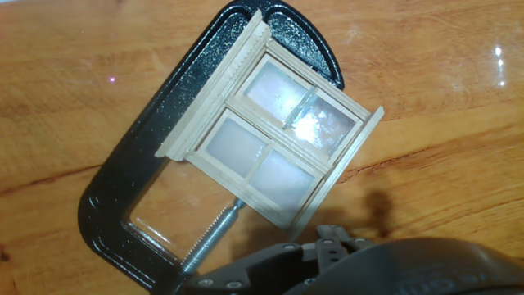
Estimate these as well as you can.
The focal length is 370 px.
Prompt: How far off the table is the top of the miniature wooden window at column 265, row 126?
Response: Its top is 4.1 cm up.

